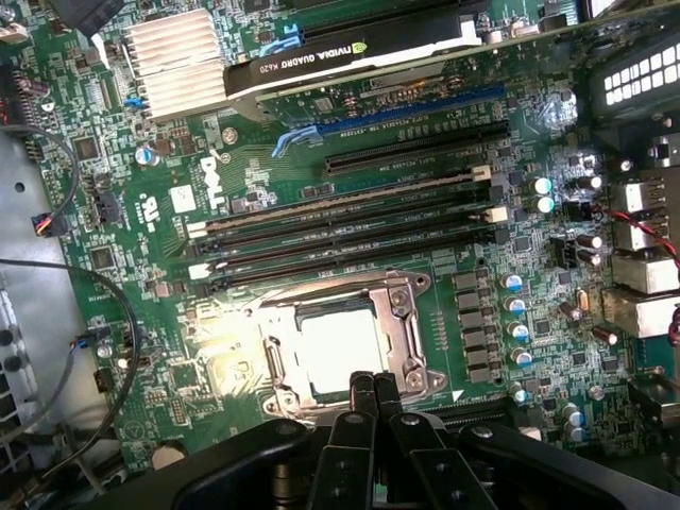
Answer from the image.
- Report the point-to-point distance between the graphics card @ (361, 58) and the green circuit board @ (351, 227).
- About 94 mm
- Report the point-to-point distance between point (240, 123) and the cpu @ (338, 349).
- About 128 mm
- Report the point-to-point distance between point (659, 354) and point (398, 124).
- About 177 mm
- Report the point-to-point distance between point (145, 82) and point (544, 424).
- About 278 mm
